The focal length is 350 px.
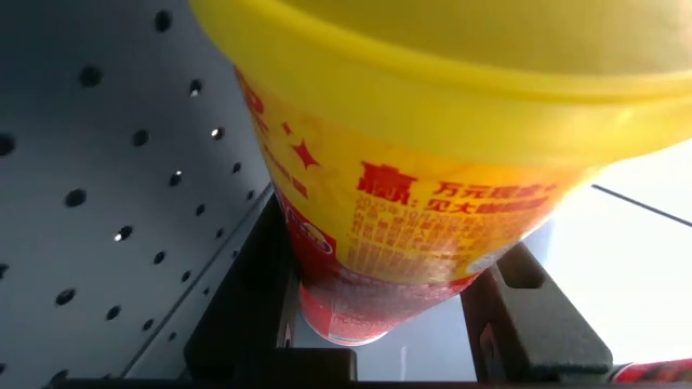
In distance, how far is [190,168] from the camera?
13.7cm

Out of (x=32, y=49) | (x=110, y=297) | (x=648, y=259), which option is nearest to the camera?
(x=32, y=49)

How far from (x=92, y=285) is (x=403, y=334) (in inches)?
6.24

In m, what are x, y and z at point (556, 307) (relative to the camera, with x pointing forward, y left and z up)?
(0.078, -0.047, -0.024)

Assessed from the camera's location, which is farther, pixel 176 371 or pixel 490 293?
pixel 176 371

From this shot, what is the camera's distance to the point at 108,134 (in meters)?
0.100

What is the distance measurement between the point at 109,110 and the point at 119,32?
2.1cm

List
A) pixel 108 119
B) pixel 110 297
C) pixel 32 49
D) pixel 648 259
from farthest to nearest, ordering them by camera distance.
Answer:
pixel 648 259
pixel 110 297
pixel 108 119
pixel 32 49

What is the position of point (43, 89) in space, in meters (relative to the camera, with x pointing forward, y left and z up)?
(0.081, 0.071, 0.026)

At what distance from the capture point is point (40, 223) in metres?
0.094

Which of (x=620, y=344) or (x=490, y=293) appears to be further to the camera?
(x=620, y=344)

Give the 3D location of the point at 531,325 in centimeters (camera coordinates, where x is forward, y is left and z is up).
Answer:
(7.4, -3.9, -2.6)

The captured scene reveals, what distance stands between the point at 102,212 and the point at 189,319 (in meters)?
0.096

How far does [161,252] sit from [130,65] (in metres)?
0.077

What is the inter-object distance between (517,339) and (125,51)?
4.69 inches

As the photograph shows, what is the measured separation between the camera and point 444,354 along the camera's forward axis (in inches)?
7.98

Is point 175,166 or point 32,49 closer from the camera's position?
point 32,49

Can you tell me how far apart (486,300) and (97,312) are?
0.132m

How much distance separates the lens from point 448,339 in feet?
0.678

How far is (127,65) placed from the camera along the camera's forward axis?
0.316ft

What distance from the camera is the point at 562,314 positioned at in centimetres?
7.6

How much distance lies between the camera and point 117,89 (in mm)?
97

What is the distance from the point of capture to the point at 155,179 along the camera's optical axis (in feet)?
0.404
